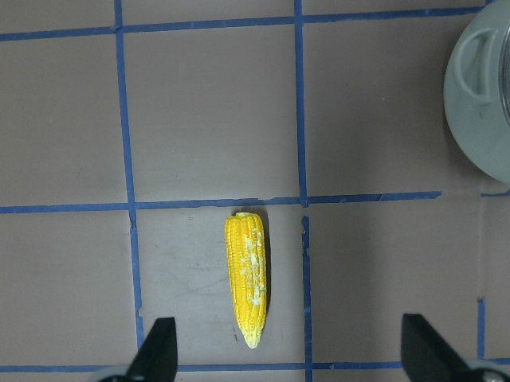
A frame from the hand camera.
(1) From the wrist camera's view, if the gripper slides right, is it moving toward or away from the pot handle?
(A) toward
(B) away from
Solution: A
(2) If a sideways scanning beam hits the corn after the pot handle, is it travelling toward the left or right?
(A) left
(B) right
Solution: A
